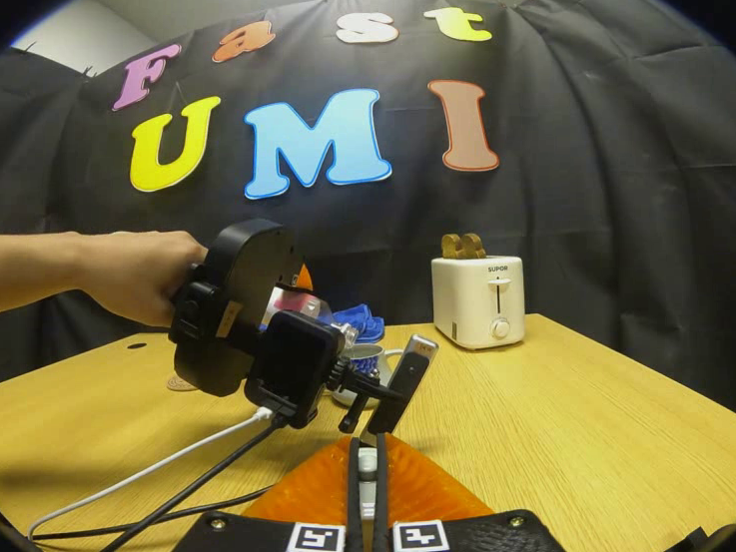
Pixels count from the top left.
[INFO] the spot at (248, 147) distance from viewpoint: 27.9 inches
[INFO] the spot at (217, 149) z distance from camera: 27.9 inches
[INFO] distance from camera to the spot at (501, 202): 28.3 inches
[INFO] the spot at (188, 466) distance from viewpoint: 7.9 inches
[INFO] camera-to-spot at (601, 206) distance: 24.1 inches
[INFO] measured depth of the spot at (553, 489): 5.7 inches
[INFO] the spot at (112, 194) z distance from camera: 27.6 inches
